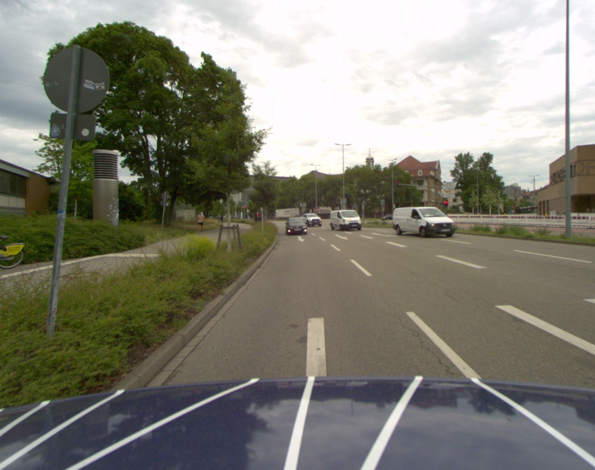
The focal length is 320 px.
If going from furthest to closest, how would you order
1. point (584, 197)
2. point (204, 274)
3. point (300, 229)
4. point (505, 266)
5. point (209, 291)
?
point (584, 197)
point (300, 229)
point (505, 266)
point (204, 274)
point (209, 291)

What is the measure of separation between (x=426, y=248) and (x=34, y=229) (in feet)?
49.4

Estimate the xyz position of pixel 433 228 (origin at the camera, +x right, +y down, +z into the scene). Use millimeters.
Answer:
(8045, -368, 18441)

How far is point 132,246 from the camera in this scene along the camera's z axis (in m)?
14.3

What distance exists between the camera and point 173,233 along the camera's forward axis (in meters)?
23.7

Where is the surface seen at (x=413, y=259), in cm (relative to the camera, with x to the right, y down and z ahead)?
(410, 86, 1103)

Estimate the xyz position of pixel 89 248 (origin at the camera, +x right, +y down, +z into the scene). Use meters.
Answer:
(-7.35, 0.45, 11.68)

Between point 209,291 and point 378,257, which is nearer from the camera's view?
point 209,291

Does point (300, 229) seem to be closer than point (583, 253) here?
No

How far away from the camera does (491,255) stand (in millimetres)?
11130

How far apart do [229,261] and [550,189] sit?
48.5 metres

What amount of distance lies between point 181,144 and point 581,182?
36.6m

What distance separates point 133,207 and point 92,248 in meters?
30.0

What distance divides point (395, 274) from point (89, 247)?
1057 cm

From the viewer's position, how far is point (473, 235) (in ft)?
62.7

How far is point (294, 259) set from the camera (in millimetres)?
12208

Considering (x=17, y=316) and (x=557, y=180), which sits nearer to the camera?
(x=17, y=316)

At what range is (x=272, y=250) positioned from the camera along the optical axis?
1550 cm

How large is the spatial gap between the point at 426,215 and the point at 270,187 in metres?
10.5

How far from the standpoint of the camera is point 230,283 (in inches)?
295

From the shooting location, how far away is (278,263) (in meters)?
11.4

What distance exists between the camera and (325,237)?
22833 mm

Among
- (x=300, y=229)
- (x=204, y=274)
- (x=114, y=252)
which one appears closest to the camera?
(x=204, y=274)
